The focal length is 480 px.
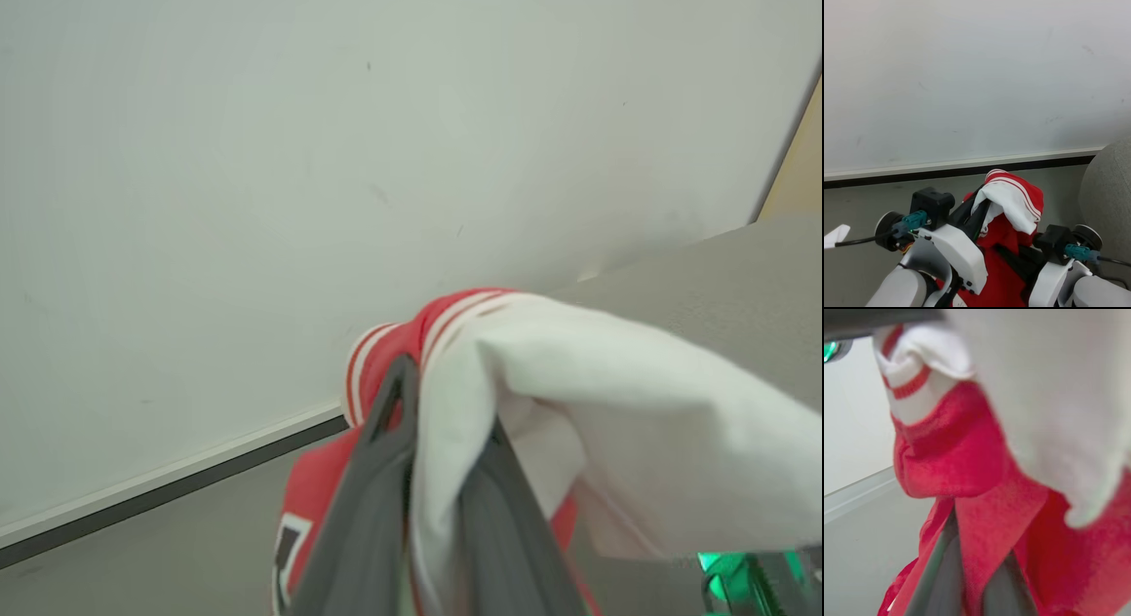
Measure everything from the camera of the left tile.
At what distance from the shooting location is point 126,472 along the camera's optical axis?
2.190 feet

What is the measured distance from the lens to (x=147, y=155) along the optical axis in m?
0.52

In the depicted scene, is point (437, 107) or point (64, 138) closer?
point (64, 138)

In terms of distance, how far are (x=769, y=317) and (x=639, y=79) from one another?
55.5 cm

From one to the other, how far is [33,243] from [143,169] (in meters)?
0.13

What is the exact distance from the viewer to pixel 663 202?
1.18 m

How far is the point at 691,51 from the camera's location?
96.1cm

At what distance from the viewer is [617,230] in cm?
111.5

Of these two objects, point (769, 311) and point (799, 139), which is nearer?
point (769, 311)

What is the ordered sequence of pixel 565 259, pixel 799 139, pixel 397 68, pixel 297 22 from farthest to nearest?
pixel 799 139 > pixel 565 259 > pixel 397 68 > pixel 297 22

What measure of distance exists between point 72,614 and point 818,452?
801 millimetres

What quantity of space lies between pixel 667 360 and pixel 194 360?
0.67m

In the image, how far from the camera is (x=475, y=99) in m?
0.72

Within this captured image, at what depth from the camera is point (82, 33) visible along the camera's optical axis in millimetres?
442

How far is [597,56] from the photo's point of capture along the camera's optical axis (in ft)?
2.70

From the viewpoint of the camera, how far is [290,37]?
1.787ft

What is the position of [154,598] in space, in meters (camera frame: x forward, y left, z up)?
(0.604, 0.340, -0.384)

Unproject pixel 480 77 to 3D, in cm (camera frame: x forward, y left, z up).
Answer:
(70.9, -10.3, 33.9)

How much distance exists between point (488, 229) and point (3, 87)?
26.53 inches

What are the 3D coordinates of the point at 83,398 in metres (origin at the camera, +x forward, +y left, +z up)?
(0.587, 0.407, -0.113)

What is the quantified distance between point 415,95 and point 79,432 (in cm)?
62.9

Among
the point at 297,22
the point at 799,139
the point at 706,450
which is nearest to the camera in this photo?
the point at 706,450

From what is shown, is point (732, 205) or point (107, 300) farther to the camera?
point (732, 205)
